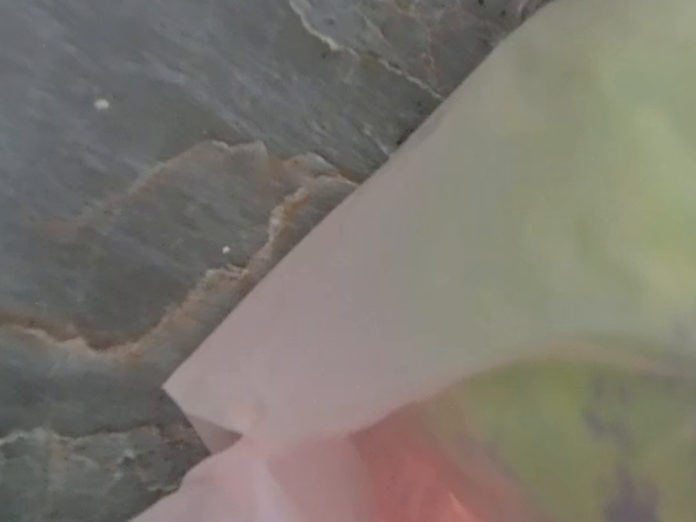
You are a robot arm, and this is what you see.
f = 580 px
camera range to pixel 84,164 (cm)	7.9
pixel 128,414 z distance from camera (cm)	9.1
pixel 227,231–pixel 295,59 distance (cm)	2.6
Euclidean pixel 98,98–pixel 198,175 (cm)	1.6
